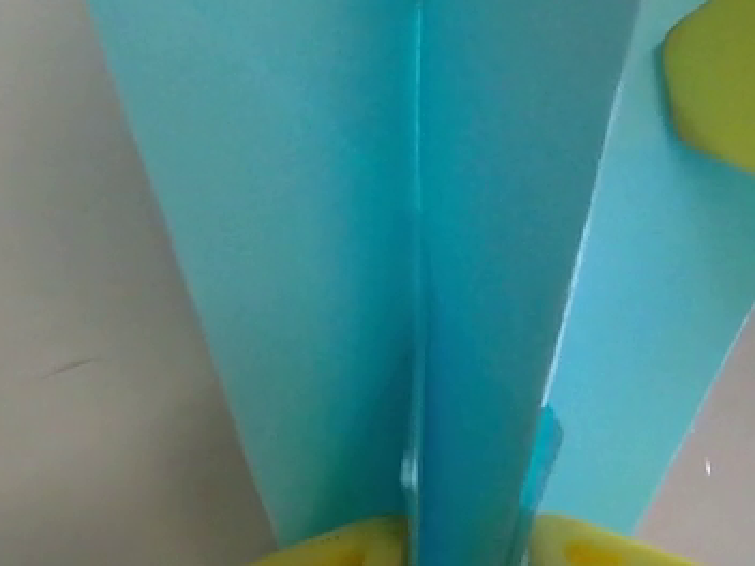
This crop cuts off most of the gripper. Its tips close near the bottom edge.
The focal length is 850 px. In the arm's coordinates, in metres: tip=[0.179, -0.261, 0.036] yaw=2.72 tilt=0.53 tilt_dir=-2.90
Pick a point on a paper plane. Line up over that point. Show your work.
Paper plane: at (472, 52)
Spot straight below the gripper: (465, 556)
Offset right in the image ≈ 0.004 m
Offset up in the image ≈ 0.055 m
Image right, in the arm's axes = (cos(yaw), sin(yaw)) = (cos(2.72), sin(2.72)) = (-0.912, 0.409)
Image up, in the arm's axes = (-sin(yaw), cos(yaw)) = (-0.409, -0.912)
Move = offset right × image right + offset up × image up = 0.004 × (-0.912, 0.409) + 0.055 × (-0.409, -0.912) = (-0.026, -0.049) m
Target = tip + move = (0.179, -0.261) + (-0.026, -0.049) = (0.153, -0.310) m
Length of the move = √((-0.026)² + (-0.049)²) = 0.055 m
Already lined up (within 0.02 m)? 0.055 ≥ 0.02, so no
